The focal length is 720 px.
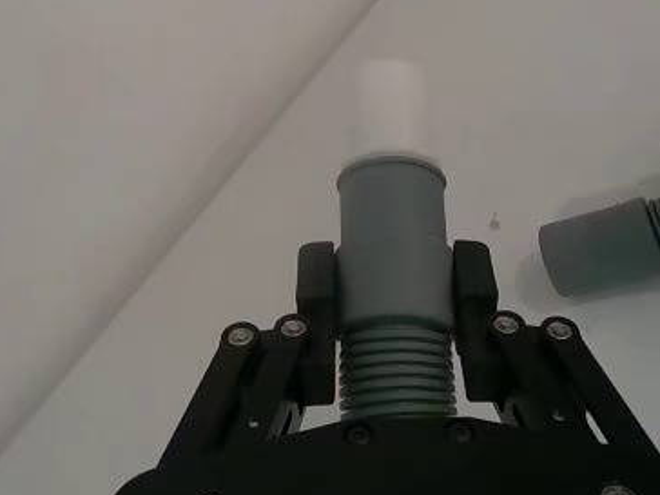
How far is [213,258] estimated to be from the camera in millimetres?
349

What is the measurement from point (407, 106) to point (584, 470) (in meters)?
0.09

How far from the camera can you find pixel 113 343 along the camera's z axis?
346 mm

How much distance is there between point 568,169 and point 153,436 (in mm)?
204

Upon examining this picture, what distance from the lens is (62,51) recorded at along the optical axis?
31.0 cm

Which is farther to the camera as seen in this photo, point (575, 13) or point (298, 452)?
point (575, 13)

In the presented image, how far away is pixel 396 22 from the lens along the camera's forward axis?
0.39 meters

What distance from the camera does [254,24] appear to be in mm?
382

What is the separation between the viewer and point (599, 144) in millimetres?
292

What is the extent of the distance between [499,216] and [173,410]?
158 millimetres

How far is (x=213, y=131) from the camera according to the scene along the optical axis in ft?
1.26

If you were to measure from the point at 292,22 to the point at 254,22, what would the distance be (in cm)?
2.8

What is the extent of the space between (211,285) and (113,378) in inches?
2.34

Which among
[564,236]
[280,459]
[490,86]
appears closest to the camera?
[280,459]

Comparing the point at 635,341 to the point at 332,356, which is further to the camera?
the point at 635,341

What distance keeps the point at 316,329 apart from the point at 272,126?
27.6 centimetres

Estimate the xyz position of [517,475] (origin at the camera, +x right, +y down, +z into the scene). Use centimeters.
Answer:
(2.8, 3.3, 10.6)

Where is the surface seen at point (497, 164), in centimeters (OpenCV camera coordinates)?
(7.3, -3.7, 30.7)

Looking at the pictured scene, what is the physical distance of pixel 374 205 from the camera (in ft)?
0.50

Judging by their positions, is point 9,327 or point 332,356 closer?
point 332,356

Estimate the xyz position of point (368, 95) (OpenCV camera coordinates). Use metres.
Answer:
(0.009, -0.035, 0.160)

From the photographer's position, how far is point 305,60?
41.4cm

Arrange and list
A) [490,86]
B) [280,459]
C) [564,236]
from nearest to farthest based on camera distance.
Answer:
[280,459] → [564,236] → [490,86]
